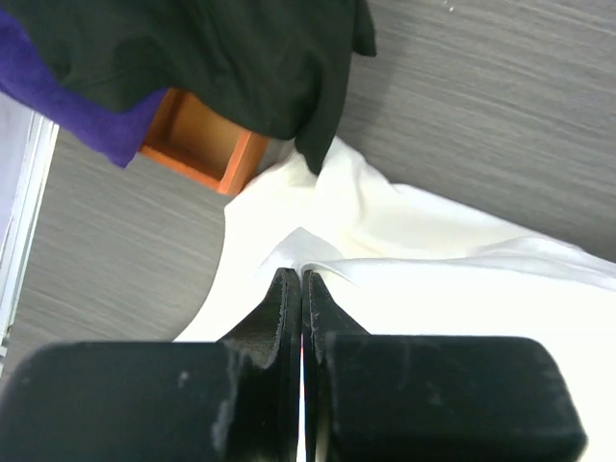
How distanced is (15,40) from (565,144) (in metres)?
0.378

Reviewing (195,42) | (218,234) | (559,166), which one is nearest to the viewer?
(195,42)

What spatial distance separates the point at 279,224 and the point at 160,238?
0.110 m

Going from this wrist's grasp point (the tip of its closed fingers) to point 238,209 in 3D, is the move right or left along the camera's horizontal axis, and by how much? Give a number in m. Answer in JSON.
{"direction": "left", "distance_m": 0.050}

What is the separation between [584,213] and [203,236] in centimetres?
29.1

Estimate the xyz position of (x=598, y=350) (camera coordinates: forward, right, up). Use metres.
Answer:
(0.285, 0.220, -0.090)

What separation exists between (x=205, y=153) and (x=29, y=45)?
12.9 cm

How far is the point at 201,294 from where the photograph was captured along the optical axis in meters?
0.325

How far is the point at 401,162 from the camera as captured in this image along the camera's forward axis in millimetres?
285

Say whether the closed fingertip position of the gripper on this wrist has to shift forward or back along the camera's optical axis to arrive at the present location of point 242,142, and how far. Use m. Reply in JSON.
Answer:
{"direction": "forward", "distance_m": 0.104}

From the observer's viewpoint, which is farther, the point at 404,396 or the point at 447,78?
the point at 447,78

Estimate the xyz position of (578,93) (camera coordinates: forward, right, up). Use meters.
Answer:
(0.259, 0.187, 0.097)

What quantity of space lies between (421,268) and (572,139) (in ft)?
0.456

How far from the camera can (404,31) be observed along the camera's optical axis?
0.274m

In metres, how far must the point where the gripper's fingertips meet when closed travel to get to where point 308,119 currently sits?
0.122

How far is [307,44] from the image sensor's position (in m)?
0.209

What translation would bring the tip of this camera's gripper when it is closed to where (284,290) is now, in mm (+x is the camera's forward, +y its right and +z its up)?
(-33, -4, 1)

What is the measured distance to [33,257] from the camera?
1.146ft

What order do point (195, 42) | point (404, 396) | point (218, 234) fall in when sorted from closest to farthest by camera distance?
point (404, 396) < point (195, 42) < point (218, 234)

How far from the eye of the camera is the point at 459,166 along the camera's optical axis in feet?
0.912

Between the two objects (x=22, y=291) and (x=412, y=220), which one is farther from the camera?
(x=22, y=291)

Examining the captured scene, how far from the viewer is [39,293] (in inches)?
13.88

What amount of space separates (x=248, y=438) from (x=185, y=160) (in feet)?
0.881

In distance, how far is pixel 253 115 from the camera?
0.792 feet

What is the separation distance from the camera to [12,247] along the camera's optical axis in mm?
356

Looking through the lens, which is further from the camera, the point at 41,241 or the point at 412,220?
the point at 41,241

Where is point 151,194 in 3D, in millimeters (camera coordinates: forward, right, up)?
(322, -134, 33)
